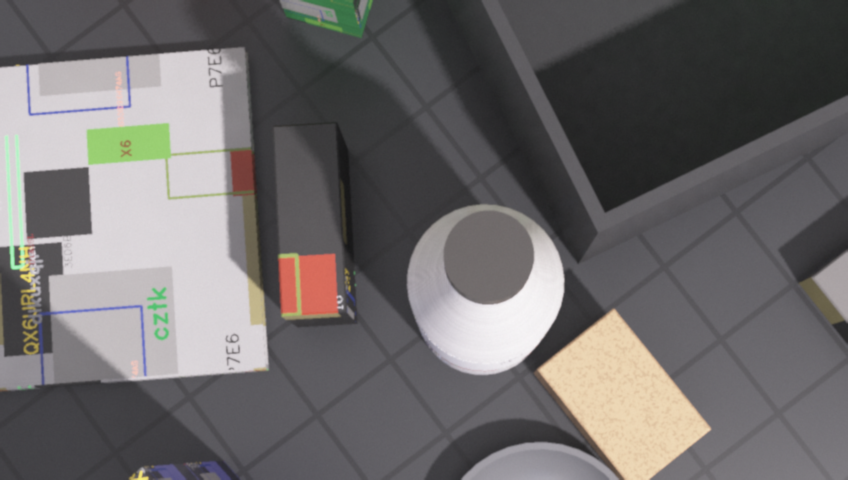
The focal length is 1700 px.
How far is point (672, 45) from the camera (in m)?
0.80
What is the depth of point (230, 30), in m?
0.81
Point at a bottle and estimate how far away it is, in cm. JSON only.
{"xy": [484, 287], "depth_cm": 55.6}
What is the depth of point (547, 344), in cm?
78.4
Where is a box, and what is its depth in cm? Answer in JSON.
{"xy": [621, 400], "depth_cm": 73.7}
